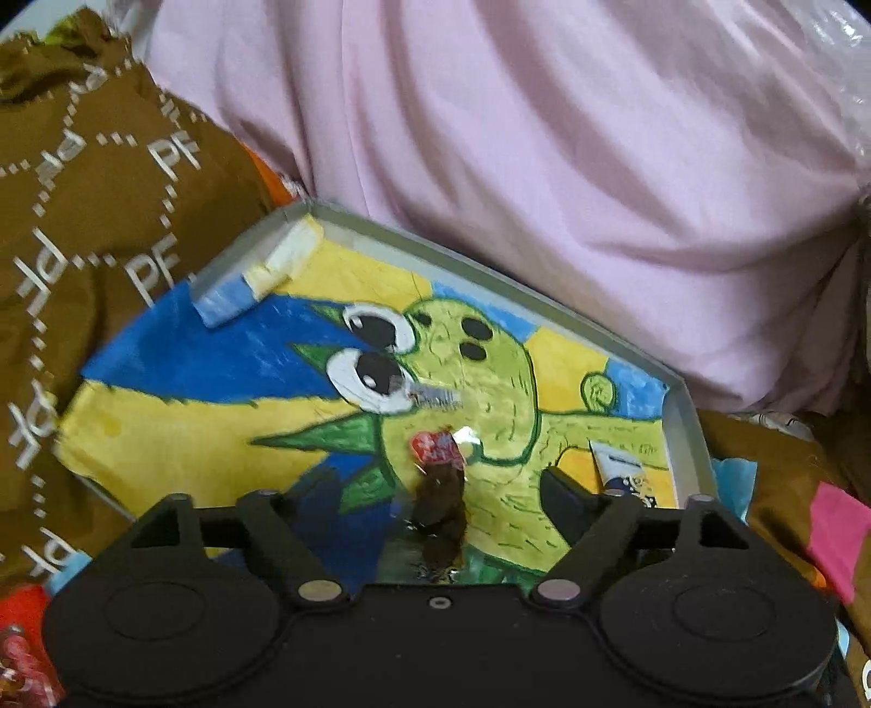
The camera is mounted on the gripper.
Camera-to-red packet @ column 434, row 448 range?
A: 12.1 centimeters
B: 35.4 centimeters
C: 20.7 centimeters
C: 20.7 centimeters

Any idea how wide the red packet @ column 434, row 448 is?
A: 0.6 centimeters
B: 5.6 centimeters
C: 1.3 centimeters
D: 2.7 centimeters
D: 2.7 centimeters

the depth at the pink cloth @ column 654, row 163?
A: 42.5 centimeters
B: 26.0 centimeters
B: 26.0 centimeters

